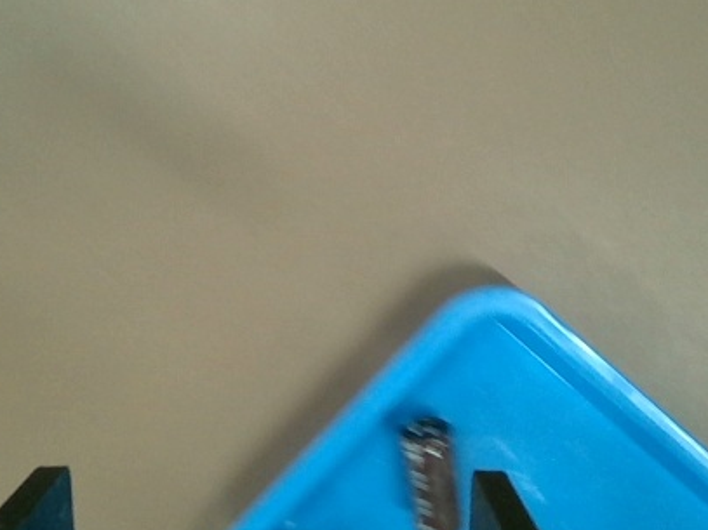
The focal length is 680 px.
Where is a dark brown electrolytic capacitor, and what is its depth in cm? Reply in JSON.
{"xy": [425, 438], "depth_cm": 36.7}
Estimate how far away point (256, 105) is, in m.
0.364
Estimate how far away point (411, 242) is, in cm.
37.0
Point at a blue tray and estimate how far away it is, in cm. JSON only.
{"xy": [614, 482], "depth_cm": 38.2}
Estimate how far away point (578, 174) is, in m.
0.357
